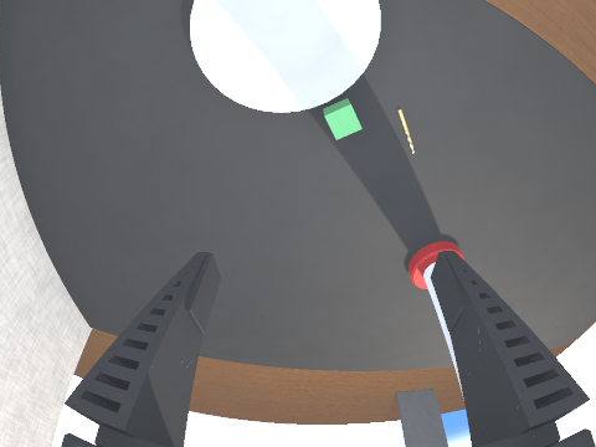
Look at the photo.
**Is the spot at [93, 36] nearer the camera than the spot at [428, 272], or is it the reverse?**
the spot at [93, 36]

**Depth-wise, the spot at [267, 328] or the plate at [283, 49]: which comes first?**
the plate at [283, 49]

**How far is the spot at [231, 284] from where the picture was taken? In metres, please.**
0.443 m

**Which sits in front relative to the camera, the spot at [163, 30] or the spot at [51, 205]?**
the spot at [163, 30]

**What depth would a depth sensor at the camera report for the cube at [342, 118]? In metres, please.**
0.254 m

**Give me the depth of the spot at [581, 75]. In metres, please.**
0.200 m

